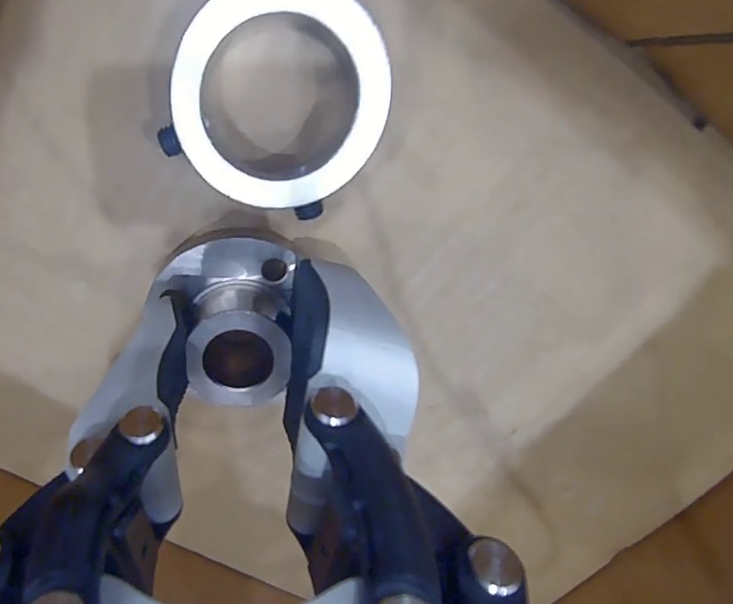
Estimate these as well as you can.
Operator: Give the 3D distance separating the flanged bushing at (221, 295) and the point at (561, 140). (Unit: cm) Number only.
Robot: 9.7
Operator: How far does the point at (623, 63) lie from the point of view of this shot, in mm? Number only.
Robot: 127
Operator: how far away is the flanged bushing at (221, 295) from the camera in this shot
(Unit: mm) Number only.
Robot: 115
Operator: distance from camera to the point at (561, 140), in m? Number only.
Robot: 0.133
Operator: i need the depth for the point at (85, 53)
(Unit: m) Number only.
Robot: 0.101
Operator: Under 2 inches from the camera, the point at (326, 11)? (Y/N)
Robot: N
